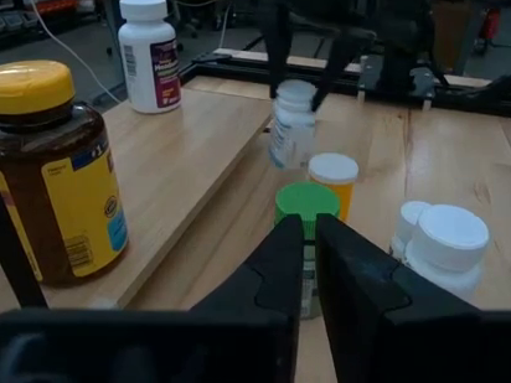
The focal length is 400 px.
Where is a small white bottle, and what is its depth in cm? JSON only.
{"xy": [146, 34], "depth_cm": 44.8}
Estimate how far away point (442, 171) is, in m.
0.497
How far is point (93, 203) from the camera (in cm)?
24.8
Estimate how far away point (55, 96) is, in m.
0.219
